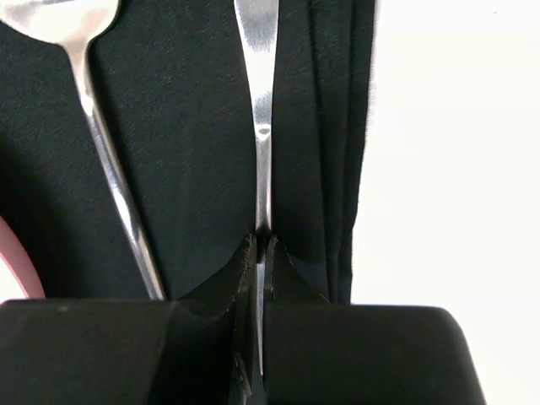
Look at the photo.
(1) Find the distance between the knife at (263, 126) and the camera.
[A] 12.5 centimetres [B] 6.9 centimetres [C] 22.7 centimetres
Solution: A
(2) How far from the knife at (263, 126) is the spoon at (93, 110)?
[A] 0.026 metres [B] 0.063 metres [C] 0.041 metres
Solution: B
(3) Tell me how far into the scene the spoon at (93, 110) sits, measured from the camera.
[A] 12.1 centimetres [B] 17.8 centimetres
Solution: A
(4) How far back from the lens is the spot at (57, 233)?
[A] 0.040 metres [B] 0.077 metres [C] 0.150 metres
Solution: C
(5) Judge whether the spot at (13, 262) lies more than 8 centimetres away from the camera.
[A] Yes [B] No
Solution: A
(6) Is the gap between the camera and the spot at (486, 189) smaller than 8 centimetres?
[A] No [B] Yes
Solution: A
